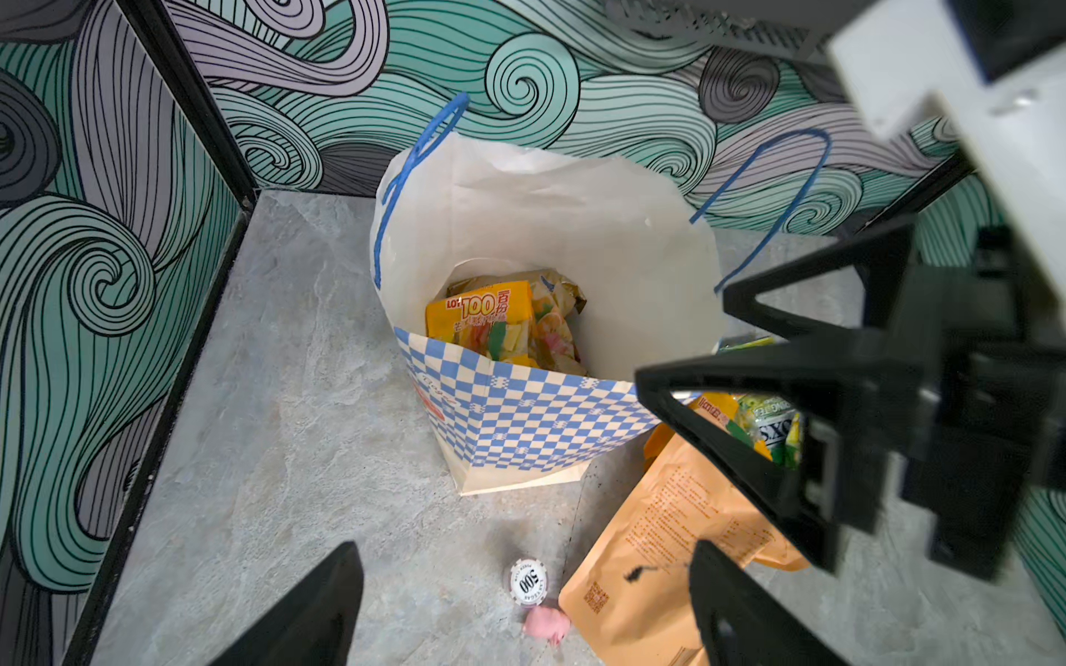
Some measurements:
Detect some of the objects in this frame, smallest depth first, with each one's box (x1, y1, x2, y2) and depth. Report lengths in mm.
white round bottle cap: [510, 558, 548, 607], 361 mm
blue checkered paper bag: [371, 97, 725, 494], 404 mm
yellow snack packet: [426, 281, 540, 367], 451 mm

